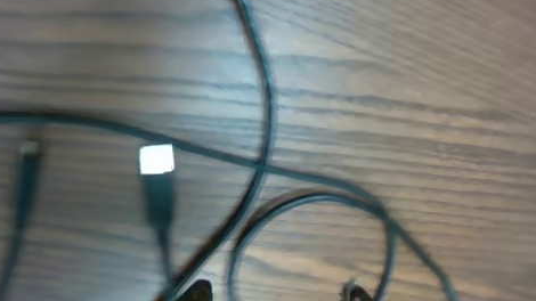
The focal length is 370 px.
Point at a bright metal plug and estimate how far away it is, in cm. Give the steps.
Pixel: (155, 161)
Opposite edges: (140, 160), (174, 158)
Span in the image = sqrt((174 - 140)^2 + (160 - 158)^2) = 34 px
True span: about 1.6 cm
Distance = focal length * true span / span in the image = 370 * 1.6 / 34 = 17.4 cm
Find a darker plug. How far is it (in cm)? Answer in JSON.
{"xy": [27, 152], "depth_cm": 16.7}
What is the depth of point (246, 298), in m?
0.216
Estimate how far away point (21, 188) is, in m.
0.169
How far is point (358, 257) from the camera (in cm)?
23.4
